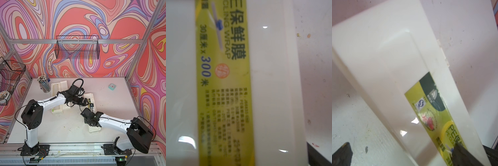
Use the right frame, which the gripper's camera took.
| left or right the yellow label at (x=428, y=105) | right |
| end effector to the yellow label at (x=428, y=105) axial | 0.018 meters |
